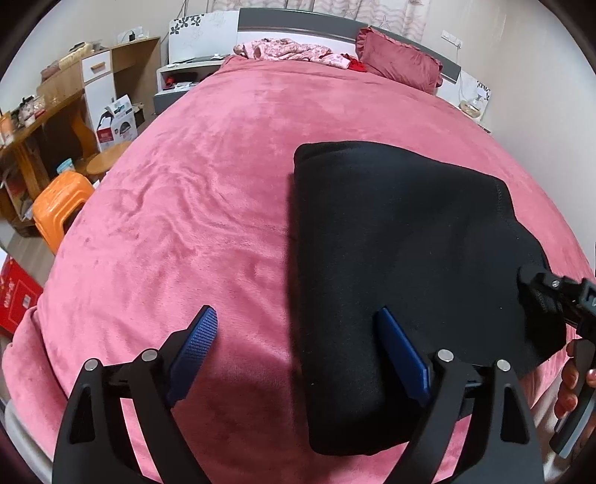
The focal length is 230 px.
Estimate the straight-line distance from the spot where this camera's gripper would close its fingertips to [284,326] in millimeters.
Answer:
28

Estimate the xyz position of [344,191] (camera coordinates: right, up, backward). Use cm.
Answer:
(3.6, 4.3, -17.2)

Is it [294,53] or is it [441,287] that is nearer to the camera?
[441,287]

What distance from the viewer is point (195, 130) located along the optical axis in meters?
0.298

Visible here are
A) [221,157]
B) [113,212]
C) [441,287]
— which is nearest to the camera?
[441,287]

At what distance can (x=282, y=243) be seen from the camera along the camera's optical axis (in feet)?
0.616

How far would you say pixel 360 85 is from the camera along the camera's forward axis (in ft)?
2.220

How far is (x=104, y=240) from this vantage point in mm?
166

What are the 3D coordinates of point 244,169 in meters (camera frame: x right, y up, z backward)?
(-0.060, 0.085, -0.238)

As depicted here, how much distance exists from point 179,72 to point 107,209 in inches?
64.45

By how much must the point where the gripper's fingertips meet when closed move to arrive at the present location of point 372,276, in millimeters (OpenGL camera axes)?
(45, 17, -3)

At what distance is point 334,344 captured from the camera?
0.361ft

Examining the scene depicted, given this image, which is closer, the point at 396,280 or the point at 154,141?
the point at 396,280

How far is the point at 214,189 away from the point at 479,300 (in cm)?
25.3

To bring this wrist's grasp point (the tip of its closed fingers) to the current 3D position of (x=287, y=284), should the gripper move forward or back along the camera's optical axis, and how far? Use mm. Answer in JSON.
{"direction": "forward", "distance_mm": 37}

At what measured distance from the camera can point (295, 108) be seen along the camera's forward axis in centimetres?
37.5

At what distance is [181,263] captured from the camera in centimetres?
16.6

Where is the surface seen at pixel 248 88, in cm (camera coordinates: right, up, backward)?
(-12.5, 39.1, -45.7)

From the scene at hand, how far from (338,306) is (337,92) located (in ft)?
2.005

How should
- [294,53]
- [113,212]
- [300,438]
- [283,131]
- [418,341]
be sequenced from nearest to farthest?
[418,341]
[300,438]
[113,212]
[283,131]
[294,53]

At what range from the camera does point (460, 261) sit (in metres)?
0.141

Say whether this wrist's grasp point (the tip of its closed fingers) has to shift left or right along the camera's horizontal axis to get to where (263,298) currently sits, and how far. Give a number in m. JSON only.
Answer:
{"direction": "left", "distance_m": 0.025}

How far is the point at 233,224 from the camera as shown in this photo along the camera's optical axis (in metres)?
0.193

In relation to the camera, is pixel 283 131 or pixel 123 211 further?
pixel 283 131

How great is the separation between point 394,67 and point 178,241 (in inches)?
70.15

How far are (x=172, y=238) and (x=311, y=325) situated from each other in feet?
0.462

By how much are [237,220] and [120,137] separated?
1.346 m
